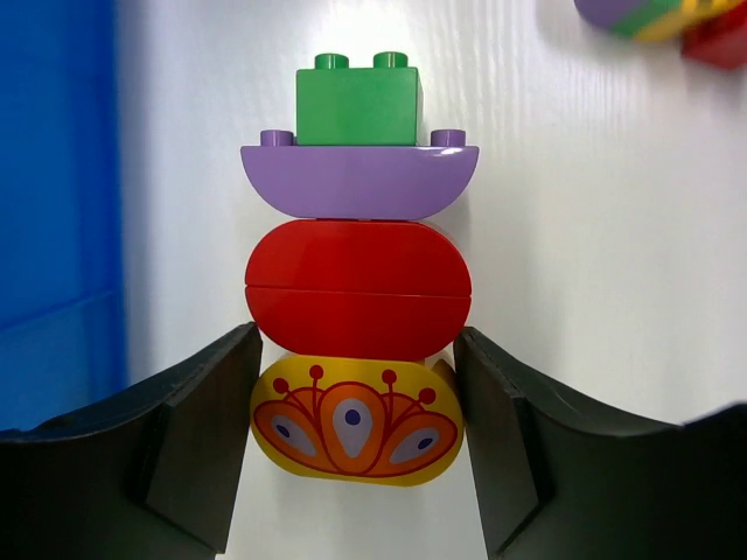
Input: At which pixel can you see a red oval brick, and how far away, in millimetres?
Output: column 357, row 289, 122 mm
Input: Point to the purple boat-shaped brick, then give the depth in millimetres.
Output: column 360, row 181, 117 mm
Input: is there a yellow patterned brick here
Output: Yep.
